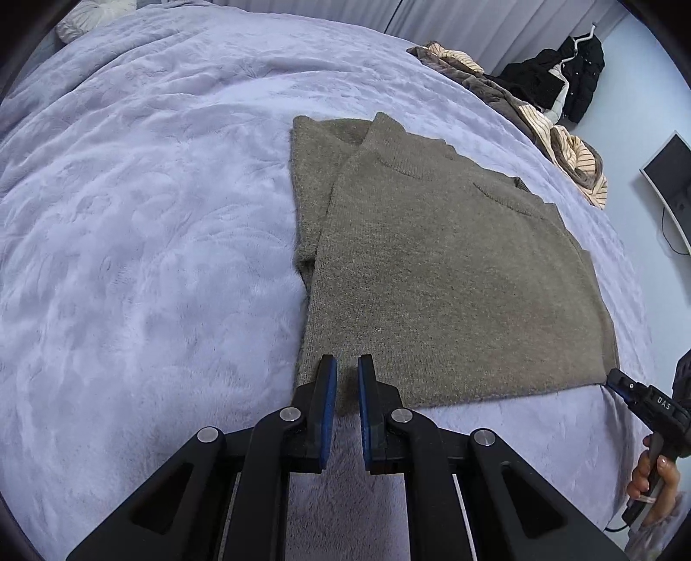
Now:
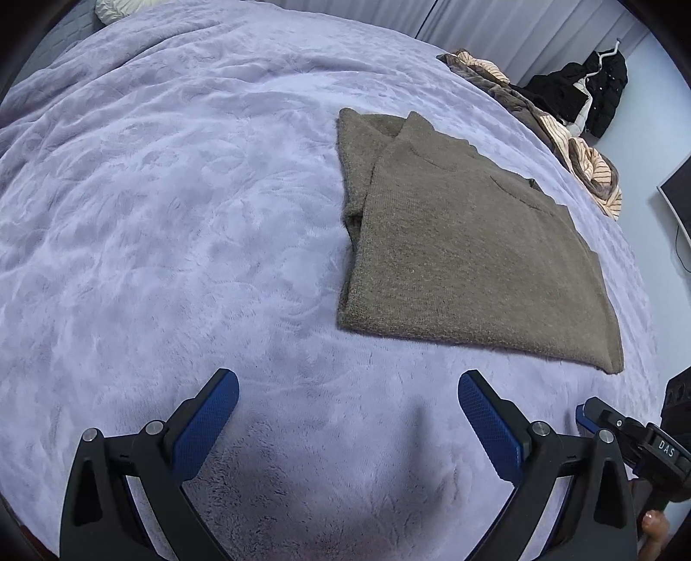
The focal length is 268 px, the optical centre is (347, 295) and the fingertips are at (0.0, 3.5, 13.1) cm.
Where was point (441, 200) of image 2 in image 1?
[415, 228]
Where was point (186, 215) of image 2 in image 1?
[118, 278]
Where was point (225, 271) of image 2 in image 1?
[161, 352]
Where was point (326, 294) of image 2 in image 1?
[278, 371]
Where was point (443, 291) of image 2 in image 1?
[419, 347]
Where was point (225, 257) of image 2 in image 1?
[160, 333]
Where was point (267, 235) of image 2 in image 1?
[205, 301]
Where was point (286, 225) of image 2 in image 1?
[227, 283]
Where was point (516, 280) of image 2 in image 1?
[508, 313]
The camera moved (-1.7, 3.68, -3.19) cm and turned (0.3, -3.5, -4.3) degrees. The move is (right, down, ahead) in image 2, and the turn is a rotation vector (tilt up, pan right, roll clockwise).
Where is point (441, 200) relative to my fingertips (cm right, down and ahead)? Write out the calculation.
Same point in image 1: (415, 228)
Lens distortion: too large to triangulate
Depth by eye ≈ 22.1 cm
Right of the camera ≈ 8.5 cm
Down from the camera ≈ -8.6 cm
From the fingertips = (right, down, depth) − fingertips = (8.5, -8.6, 22.1) − (0.0, 3.5, 13.1) = (8.5, -12.1, 9.0) cm
Between the fingers? no
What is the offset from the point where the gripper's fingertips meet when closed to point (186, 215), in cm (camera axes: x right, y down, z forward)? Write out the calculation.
Same point in image 1: (118, 278)
Lens distortion: too large to triangulate
Depth by eye ≈ 15.4 cm
Right of the camera ≈ -11.0 cm
Down from the camera ≈ -5.4 cm
From the fingertips = (right, down, depth) − fingertips = (-11.0, -5.4, 15.4) − (0.0, 3.5, 13.1) = (-11.0, -8.9, 2.3) cm
Between the fingers? no
